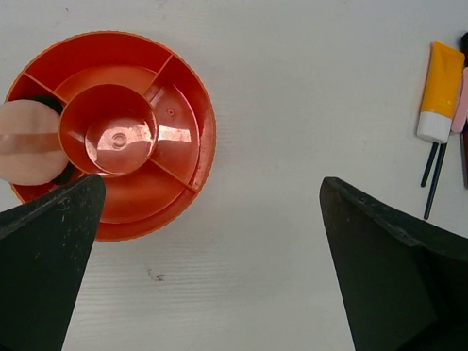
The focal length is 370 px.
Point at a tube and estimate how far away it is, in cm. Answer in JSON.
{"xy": [446, 66], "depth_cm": 41.7}
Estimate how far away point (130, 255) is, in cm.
33.9
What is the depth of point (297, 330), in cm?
36.4
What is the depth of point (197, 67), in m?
0.369
